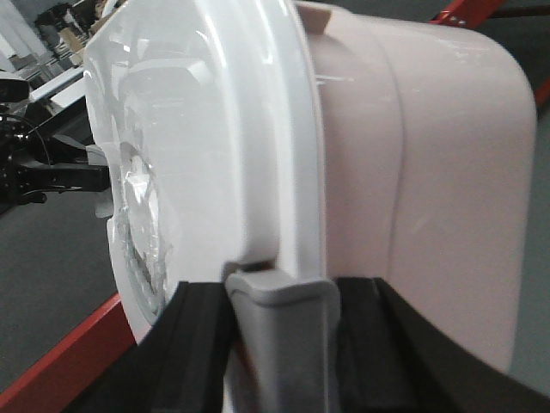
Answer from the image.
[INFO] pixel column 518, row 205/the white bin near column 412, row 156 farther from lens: Pixel column 518, row 205.
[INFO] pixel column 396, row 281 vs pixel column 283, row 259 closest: Pixel column 283, row 259.
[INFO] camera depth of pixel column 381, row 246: 5.1 inches.
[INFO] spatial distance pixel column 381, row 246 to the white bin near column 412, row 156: 1.1 inches.
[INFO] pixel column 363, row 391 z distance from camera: 2.9 inches.
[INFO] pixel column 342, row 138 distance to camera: 4.6 inches.
